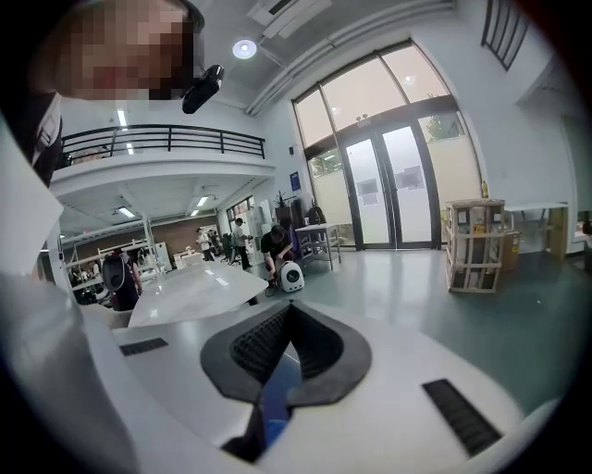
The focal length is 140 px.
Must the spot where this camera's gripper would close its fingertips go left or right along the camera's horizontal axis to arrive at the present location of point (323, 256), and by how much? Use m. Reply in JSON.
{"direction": "right", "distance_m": 0.556}

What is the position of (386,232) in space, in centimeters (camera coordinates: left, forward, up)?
(-184.3, 252.6, 1.2)

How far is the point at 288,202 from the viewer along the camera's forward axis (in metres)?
3.513

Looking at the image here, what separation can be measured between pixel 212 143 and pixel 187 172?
1.070 m

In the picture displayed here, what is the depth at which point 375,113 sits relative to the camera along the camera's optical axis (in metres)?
2.040

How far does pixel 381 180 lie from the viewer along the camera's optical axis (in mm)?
2365

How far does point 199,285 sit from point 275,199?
3522 mm

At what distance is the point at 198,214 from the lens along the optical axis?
224.98 inches

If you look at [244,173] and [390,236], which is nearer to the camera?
[390,236]

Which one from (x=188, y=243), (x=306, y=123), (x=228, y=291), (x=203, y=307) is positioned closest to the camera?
(x=203, y=307)

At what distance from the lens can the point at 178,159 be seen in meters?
2.103

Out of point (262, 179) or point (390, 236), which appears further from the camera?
point (262, 179)

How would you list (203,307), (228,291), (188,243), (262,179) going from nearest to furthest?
(203,307) < (228,291) < (262,179) < (188,243)

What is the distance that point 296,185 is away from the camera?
11.147 ft

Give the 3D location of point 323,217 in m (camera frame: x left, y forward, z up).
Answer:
(-0.608, 2.919, 0.347)

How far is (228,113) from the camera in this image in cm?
304.2

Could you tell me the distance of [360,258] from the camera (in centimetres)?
251.0

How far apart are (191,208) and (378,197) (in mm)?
6122

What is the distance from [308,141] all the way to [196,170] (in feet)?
8.983

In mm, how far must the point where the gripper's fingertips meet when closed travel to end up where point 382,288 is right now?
1810

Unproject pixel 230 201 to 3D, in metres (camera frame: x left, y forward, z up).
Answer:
(2.685, 5.520, 1.351)

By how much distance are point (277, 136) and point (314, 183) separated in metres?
1.748

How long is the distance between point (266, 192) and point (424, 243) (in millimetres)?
4203

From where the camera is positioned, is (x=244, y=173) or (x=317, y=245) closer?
(x=317, y=245)

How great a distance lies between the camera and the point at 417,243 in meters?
2.133

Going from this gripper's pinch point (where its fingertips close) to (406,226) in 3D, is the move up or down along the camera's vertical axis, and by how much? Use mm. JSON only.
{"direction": "up", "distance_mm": 187}

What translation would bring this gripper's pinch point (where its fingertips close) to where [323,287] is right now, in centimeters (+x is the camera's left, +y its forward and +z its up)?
(-40.4, 174.0, -69.6)
